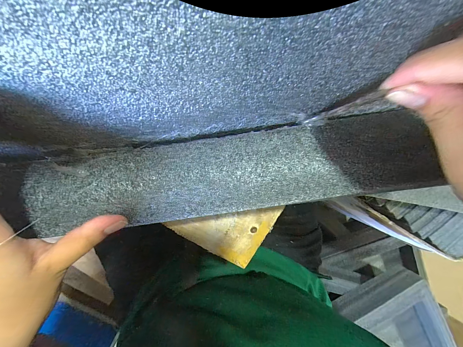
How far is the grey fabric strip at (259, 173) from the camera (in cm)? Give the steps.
Edges: (23, 199), (433, 146)
True span ≈ 36.0 cm
Apparent span = √((433 − 23)² + (199 − 146)²) = 413 px
Focal length ≈ 200 px
Distance = focal length × true span / apparent span = 200 × 36.0 / 413 = 17.4 cm
